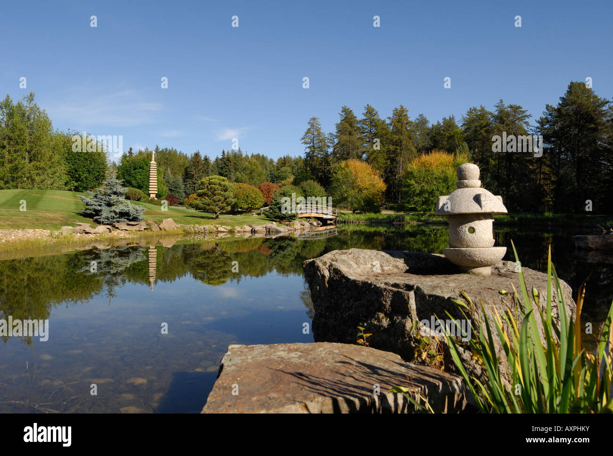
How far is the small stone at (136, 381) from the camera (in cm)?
401.6
